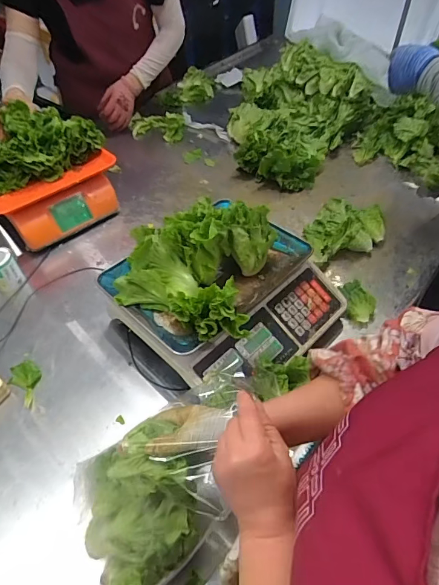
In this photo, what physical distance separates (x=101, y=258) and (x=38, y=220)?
15.5 cm

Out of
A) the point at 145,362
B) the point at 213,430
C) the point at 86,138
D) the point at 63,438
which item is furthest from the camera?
the point at 86,138

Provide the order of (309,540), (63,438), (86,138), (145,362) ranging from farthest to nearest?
(86,138) > (145,362) > (63,438) > (309,540)

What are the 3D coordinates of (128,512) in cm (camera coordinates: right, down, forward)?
(-10.3, 24.9, 44.9)

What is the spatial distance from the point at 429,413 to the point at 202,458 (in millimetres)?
251

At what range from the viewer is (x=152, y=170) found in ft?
3.57

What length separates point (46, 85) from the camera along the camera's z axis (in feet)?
7.06

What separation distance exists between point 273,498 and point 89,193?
794 mm

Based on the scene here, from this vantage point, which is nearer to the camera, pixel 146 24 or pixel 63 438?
pixel 63 438

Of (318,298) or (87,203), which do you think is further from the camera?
(87,203)

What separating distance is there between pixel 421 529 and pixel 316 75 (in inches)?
45.94

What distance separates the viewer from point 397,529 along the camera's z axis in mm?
216

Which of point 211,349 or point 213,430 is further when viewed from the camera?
point 211,349

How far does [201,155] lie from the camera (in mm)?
1130

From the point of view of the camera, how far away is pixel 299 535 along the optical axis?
0.28 m

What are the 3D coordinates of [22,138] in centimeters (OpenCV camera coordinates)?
(-40.5, -31.6, 81.2)

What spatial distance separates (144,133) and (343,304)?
855mm

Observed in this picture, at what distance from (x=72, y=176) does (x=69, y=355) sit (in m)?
0.41

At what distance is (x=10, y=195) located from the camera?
2.696 feet

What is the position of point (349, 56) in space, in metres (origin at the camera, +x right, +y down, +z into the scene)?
(0.364, -0.663, 1.112)

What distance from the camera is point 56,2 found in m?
1.03

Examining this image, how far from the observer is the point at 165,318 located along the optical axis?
627mm

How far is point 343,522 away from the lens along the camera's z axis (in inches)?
9.80
